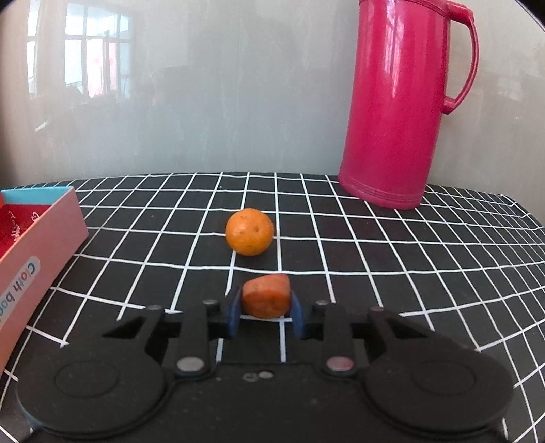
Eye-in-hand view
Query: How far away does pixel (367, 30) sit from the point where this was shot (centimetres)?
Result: 22 cm, roughly.
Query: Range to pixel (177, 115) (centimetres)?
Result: Somewhere near 34 cm.
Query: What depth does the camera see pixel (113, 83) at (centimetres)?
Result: Roughly 30 cm.
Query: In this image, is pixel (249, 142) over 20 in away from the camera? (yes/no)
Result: no
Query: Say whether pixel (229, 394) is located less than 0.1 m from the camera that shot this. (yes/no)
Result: yes
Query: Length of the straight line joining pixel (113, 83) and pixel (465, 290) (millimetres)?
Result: Straight line: 535 mm.
